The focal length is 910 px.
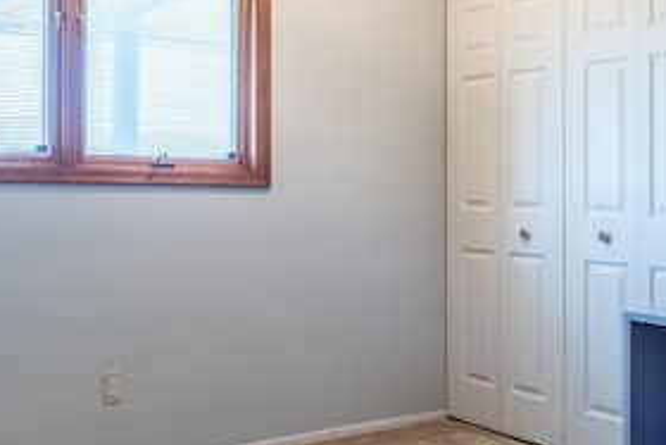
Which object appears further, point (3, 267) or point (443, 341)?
point (443, 341)

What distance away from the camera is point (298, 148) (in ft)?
13.2

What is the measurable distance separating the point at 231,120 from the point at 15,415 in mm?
1448

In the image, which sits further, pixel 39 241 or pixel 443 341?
pixel 443 341

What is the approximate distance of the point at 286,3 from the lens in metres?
4.00

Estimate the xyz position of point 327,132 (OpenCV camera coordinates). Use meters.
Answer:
(-0.02, -0.39, 4.10)

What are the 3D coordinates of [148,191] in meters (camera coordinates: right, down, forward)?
(-0.70, -0.11, 3.68)

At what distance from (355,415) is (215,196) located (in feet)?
3.89

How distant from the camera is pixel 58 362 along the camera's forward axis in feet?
11.4

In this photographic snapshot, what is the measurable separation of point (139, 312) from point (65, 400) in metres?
0.42

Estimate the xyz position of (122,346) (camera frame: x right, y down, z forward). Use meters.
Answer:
(-0.80, 0.48, 3.60)

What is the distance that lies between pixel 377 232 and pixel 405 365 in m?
0.65

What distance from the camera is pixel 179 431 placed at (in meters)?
3.71

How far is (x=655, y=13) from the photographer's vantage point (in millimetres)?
3368

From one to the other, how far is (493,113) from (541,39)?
1.35ft

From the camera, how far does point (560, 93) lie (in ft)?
12.4

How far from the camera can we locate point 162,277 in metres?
3.69

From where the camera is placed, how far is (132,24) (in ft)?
12.3

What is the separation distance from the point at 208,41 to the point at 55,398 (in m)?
1.55

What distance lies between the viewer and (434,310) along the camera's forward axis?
4393 millimetres
